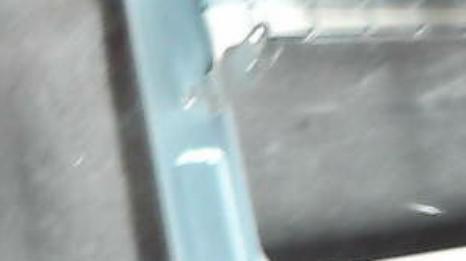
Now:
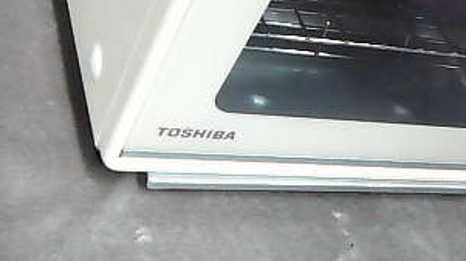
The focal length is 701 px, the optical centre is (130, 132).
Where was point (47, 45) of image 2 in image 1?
out of view
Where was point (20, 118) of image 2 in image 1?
out of view
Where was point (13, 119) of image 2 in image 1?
out of view
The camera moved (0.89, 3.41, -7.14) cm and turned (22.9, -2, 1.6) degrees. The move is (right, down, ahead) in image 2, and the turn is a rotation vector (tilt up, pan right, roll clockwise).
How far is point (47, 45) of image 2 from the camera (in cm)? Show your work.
Same point in image 1: out of view, so can't triangulate
Depth ≈ 42.6 cm
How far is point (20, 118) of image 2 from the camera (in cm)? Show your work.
Same point in image 1: out of view, so can't triangulate
Depth ≈ 38.1 cm
